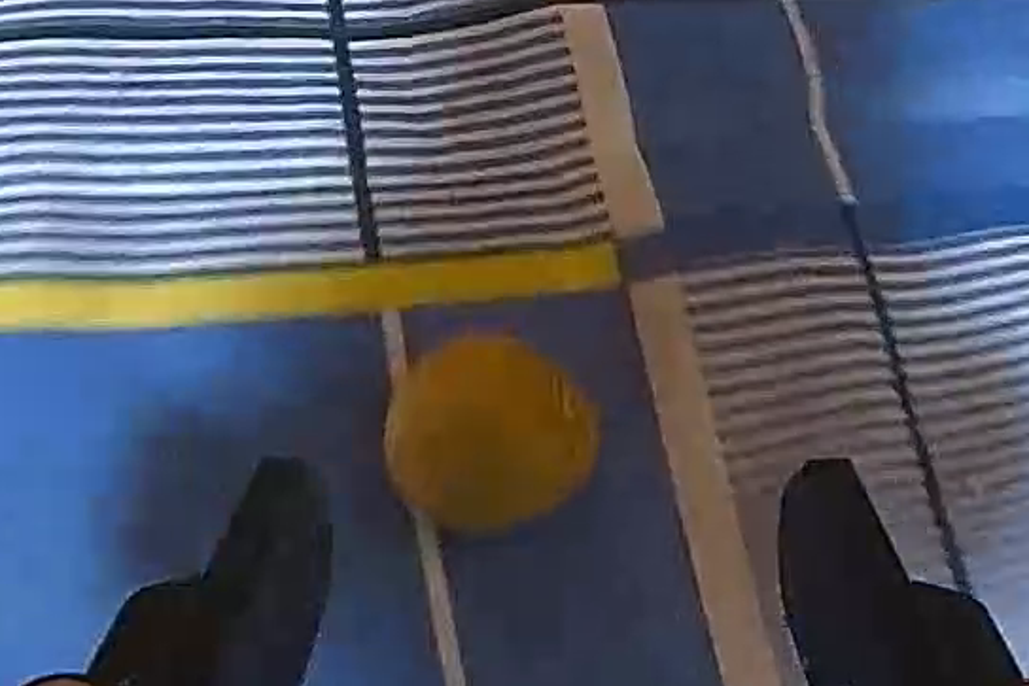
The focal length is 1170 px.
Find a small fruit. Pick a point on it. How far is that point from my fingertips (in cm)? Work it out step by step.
Where the fingertips would meet: pixel (552, 480), depth ≈ 13.1 cm
Small fruit: pixel (490, 435), depth ≈ 14.0 cm
Ahead = object depth − fingertip depth = 14.0 − 13.1 = 0.9 cm
Right of the fingertips ≈ -0.8 cm
Down from the fingertips ≈ -0.3 cm
Straight-line distance = √(ahead² + right² + down²) = √(0.9² + (-0.8)² + (-0.3)²) = 1.2 cm
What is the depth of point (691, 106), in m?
0.192
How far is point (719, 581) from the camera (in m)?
0.155
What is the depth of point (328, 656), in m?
0.140
